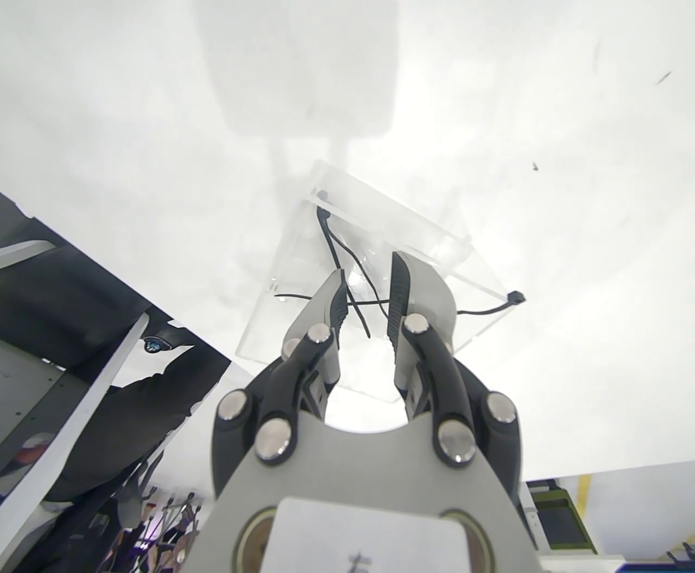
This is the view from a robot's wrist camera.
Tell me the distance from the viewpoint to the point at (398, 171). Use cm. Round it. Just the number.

11

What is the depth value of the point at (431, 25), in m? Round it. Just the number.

0.08

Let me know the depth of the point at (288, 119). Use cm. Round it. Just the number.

10

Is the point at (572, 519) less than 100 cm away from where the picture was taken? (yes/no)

no

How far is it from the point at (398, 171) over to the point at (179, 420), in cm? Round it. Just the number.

86

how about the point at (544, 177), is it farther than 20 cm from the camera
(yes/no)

no

